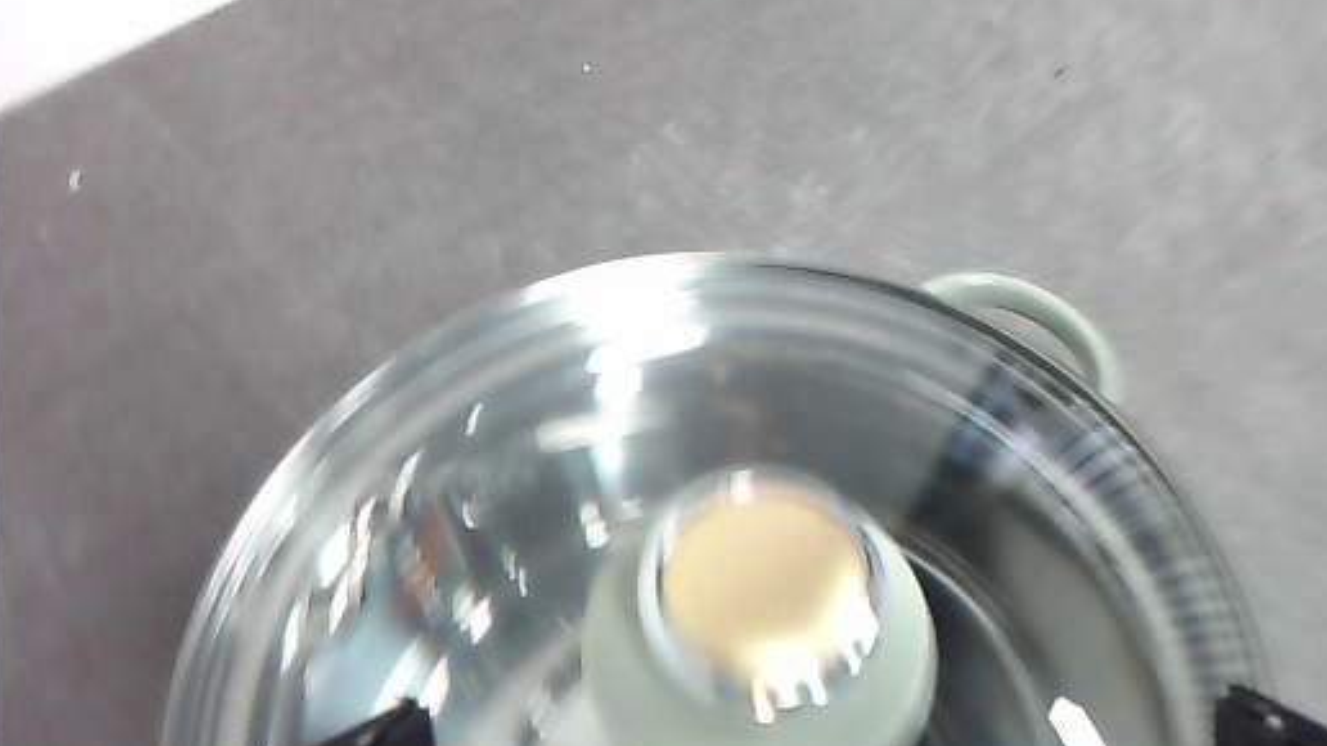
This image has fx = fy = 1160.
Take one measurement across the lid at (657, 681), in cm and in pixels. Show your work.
Real size ≈ 24.8 cm
Edges: (176, 681), (1261, 681)
Size in pixels = 1261 − 176 = 1085 px
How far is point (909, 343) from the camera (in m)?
0.33
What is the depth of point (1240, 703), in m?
0.13
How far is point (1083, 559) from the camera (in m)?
0.32
